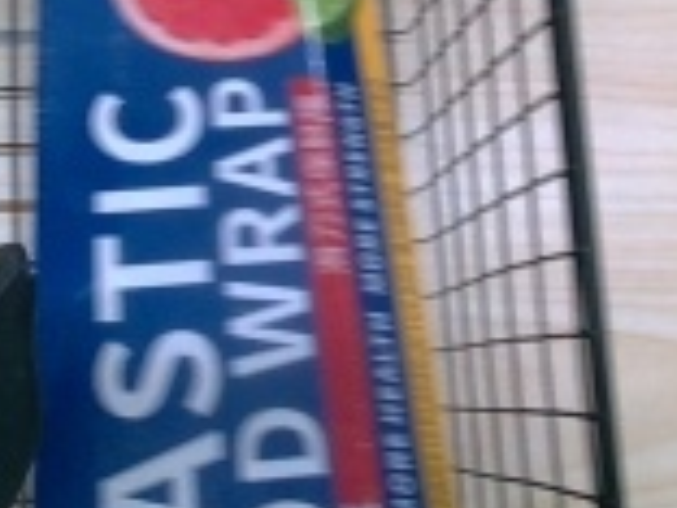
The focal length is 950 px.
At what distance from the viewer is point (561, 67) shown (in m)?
0.155

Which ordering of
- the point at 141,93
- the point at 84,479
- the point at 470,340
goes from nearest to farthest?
the point at 84,479
the point at 141,93
the point at 470,340

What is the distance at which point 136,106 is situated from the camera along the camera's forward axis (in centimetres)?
12.4

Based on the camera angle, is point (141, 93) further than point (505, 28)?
No

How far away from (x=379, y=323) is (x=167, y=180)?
0.033m

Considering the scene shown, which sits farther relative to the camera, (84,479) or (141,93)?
(141,93)

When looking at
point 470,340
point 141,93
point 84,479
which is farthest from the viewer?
point 470,340

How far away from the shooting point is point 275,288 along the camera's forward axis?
0.117 meters

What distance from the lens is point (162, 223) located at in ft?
0.389

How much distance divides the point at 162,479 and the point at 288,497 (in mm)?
15

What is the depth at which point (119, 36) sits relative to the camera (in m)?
0.127

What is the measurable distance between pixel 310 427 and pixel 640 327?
151 mm

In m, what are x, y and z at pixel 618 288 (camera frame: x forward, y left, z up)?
(0.240, -0.070, -0.009)

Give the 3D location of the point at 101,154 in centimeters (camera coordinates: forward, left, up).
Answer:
(12.1, 3.1, 1.3)

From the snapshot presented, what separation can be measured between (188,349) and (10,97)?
0.122 metres

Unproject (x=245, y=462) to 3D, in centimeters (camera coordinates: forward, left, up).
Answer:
(10.9, 1.1, -2.4)

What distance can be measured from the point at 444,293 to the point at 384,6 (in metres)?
0.073

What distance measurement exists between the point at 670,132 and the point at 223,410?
17.7cm

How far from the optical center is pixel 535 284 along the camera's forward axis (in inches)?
9.24

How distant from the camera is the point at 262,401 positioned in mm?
112

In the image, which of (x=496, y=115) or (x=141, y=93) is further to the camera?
(x=496, y=115)

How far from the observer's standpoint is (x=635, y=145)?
0.246m

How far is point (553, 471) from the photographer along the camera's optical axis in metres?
0.228
